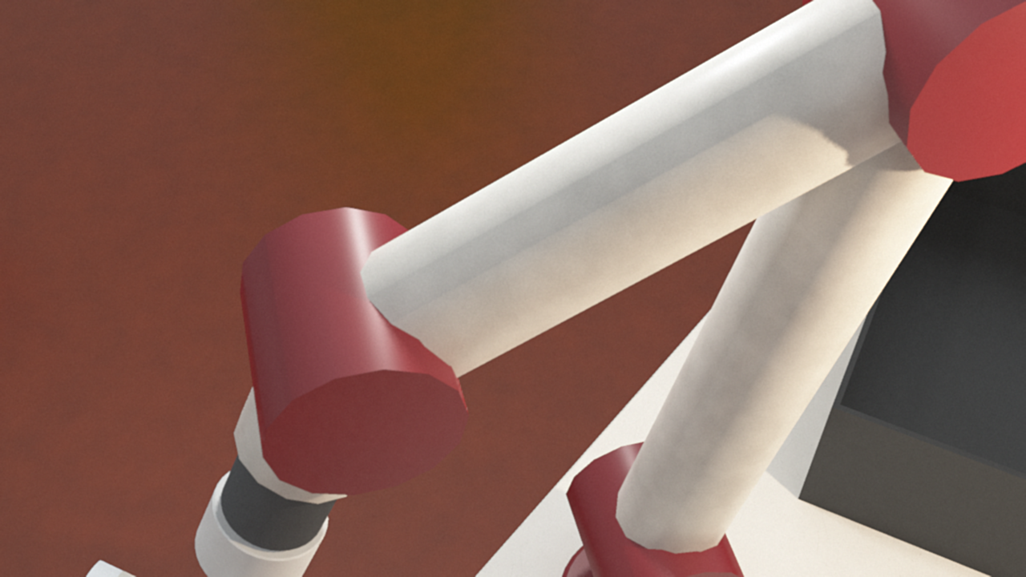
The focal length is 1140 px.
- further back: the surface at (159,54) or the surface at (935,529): surface at (159,54)
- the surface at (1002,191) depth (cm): 107.7
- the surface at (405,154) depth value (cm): 215.8
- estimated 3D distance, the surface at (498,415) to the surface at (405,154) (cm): 62.8
